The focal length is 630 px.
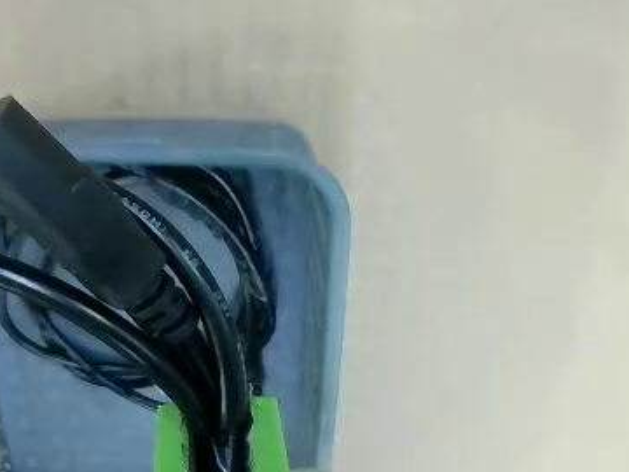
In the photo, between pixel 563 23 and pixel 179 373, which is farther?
pixel 563 23

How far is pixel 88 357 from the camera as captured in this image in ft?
1.171

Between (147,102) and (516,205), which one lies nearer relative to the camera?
(147,102)

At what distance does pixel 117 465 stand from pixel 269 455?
1.025 feet

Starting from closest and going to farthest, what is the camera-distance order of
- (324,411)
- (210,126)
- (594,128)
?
1. (324,411)
2. (210,126)
3. (594,128)

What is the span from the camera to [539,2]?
302 millimetres

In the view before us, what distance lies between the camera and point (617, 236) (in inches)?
13.53

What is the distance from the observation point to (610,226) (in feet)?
1.122

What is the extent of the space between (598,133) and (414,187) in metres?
0.109

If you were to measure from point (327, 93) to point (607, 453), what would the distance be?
0.307 metres

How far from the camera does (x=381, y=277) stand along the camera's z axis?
351mm

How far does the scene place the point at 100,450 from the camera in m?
0.386

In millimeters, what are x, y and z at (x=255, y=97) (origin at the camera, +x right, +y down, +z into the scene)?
(-29, -71, 318)

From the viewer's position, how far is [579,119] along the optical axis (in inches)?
12.69

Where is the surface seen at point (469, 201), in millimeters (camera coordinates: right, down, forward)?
(84, -19, 337)

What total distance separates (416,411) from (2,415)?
272 mm

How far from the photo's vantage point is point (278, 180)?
32.8cm
